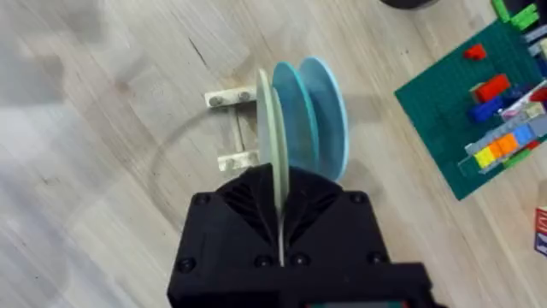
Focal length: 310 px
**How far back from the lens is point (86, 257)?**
349 millimetres, roughly.

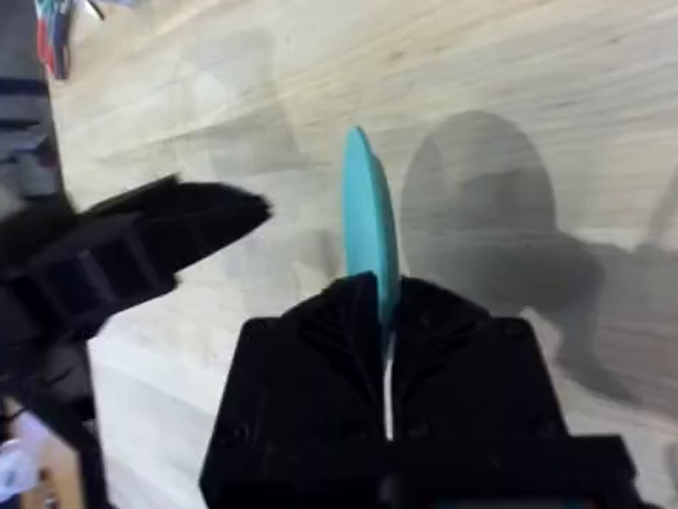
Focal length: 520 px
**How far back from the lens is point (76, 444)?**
1205 millimetres, roughly.

